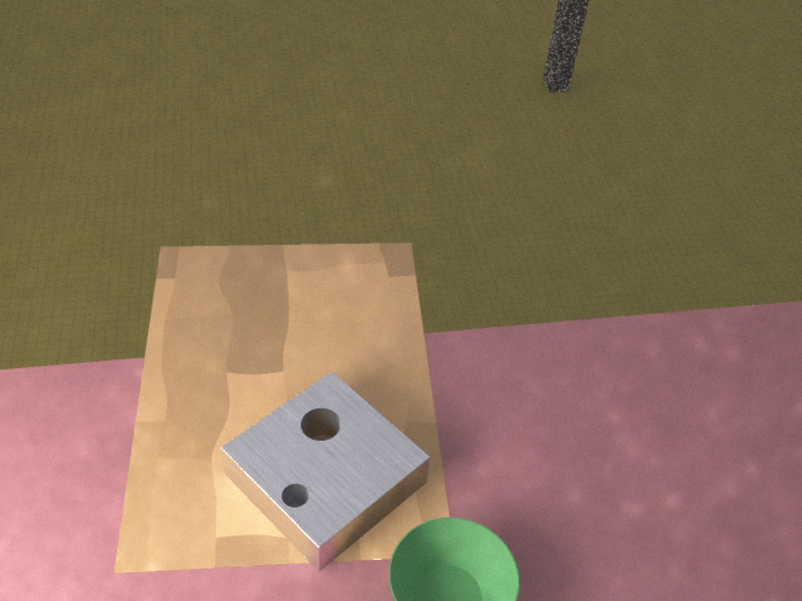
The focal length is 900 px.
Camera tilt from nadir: 44°
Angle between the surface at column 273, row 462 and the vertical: 90°
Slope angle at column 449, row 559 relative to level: 52°
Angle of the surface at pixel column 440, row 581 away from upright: 90°
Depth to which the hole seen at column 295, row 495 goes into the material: 1.0 in
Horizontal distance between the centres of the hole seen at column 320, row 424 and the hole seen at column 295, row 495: 3.1 in
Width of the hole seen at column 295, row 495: 0.9 in
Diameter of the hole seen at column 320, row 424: 1.5 in
